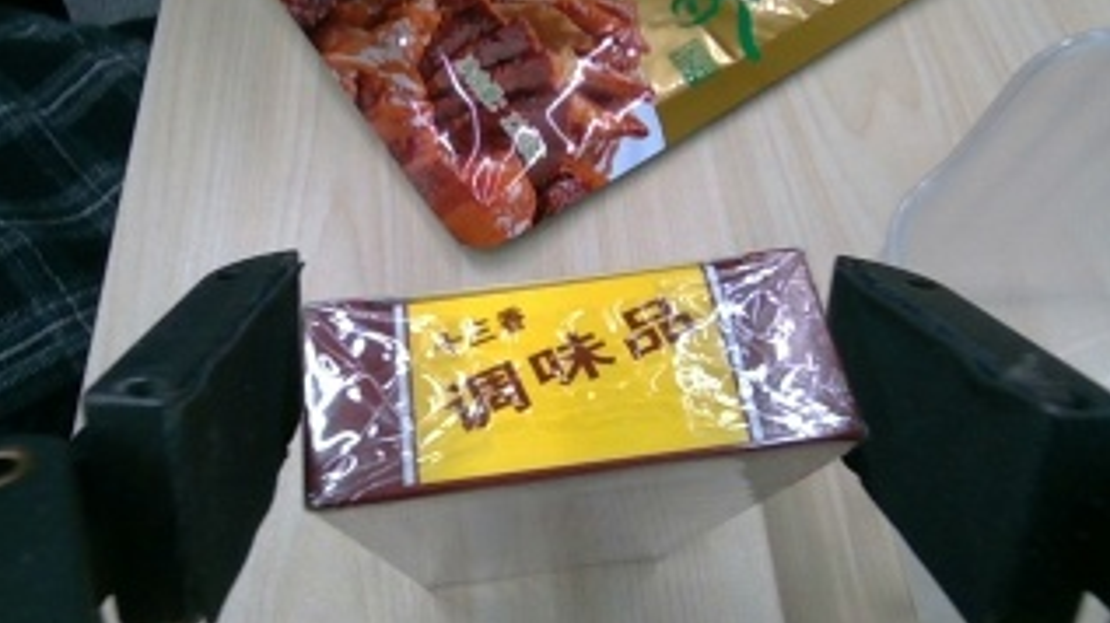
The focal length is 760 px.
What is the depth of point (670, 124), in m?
0.24
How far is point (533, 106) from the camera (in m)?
0.24
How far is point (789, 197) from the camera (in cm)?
23.3
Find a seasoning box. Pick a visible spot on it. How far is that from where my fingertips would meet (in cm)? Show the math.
Where the fingertips would meet: at (546, 286), depth ≈ 11.2 cm
Seasoning box: at (555, 425), depth ≈ 7.1 cm
Forward = object depth − fingertip depth = 7.1 − 11.2 = -4.1 cm
Right of the fingertips ≈ -0.2 cm
Down from the fingertips ≈ 1.1 cm
Total distance = √(forward² + right² + down²) = √((-4.1)² + (-0.2)² + 1.1²) = 4.2 cm
